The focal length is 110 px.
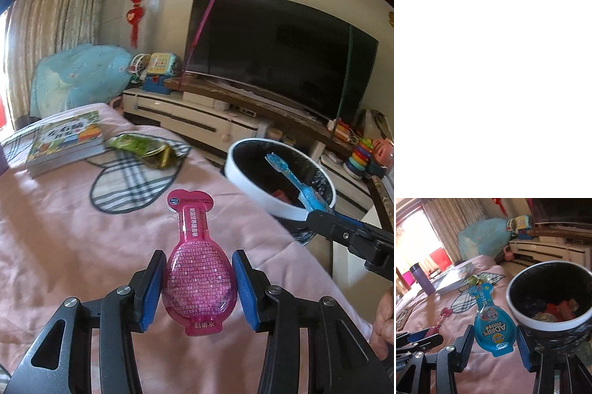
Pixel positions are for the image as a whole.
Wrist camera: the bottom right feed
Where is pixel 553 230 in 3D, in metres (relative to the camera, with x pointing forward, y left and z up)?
(0.820, -0.584, 0.652)

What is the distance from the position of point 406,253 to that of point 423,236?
31.18 inches

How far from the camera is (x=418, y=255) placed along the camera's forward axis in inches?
106.10

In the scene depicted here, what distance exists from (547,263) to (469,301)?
25.0 cm

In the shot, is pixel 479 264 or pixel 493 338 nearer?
pixel 493 338

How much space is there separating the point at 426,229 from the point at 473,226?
1.704 metres

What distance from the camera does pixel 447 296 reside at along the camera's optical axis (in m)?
0.423

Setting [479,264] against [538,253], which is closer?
[479,264]

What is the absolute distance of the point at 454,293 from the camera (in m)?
0.408

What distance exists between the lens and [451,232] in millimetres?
1977

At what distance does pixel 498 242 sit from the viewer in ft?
5.005

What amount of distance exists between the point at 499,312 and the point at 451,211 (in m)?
2.632

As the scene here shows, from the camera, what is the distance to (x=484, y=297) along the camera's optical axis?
0.478 ft

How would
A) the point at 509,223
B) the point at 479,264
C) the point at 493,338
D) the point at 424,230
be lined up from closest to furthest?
1. the point at 493,338
2. the point at 479,264
3. the point at 509,223
4. the point at 424,230

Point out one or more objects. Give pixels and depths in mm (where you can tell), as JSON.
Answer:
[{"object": "pink bedspread", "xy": [488, 372], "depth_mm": 140}, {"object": "bin", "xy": [554, 324], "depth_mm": 137}, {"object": "pink pouch", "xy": [440, 321]}, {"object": "blue pouch", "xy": [491, 326], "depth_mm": 111}]

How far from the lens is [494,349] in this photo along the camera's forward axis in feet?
0.329

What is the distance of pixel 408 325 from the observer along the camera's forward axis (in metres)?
0.391

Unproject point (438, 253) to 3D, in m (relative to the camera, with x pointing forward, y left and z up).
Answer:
(3.024, 1.764, 1.369)
